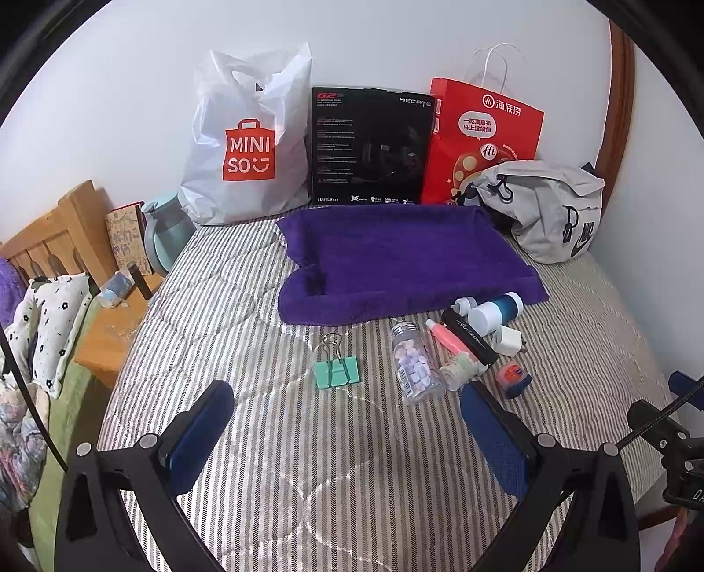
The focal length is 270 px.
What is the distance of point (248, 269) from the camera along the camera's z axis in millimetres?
369

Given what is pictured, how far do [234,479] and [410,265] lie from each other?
338 mm

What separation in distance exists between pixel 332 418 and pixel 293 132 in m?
0.402

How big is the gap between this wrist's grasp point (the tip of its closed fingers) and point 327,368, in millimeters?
125

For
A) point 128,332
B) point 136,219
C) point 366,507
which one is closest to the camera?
point 366,507

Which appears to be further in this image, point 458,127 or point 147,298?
point 147,298

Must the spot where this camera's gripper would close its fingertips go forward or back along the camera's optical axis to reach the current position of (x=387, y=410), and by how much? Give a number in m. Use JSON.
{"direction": "forward", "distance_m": 0.106}

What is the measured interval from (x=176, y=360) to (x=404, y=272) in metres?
0.314

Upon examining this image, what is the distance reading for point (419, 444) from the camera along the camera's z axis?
0.212 m

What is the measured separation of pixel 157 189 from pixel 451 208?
669mm

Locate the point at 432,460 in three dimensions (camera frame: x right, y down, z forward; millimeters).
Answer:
(74, 135, 200)

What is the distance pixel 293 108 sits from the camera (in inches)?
13.12

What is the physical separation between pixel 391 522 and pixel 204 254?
440mm

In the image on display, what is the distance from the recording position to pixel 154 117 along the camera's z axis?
0.371 m

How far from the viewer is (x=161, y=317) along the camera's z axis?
0.997 feet

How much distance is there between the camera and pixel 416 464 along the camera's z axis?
0.652 ft

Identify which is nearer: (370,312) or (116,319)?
(370,312)

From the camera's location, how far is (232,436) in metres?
0.211

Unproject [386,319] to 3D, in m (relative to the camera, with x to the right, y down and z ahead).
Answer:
(0.045, 0.016, 0.312)

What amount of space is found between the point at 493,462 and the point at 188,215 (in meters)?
0.551

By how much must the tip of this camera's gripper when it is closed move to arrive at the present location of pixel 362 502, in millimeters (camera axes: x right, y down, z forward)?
(12, 125, 46)

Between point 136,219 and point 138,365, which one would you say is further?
point 136,219

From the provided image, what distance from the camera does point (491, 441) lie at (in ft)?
0.248

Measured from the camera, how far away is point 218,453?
198 millimetres

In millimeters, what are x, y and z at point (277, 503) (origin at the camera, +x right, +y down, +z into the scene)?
(-58, 162, 173)

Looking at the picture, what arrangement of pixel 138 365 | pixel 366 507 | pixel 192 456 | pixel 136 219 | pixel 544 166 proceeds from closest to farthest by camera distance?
1. pixel 192 456
2. pixel 366 507
3. pixel 138 365
4. pixel 544 166
5. pixel 136 219

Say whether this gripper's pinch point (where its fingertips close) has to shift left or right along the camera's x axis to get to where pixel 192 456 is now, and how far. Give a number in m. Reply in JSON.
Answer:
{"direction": "left", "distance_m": 0.050}
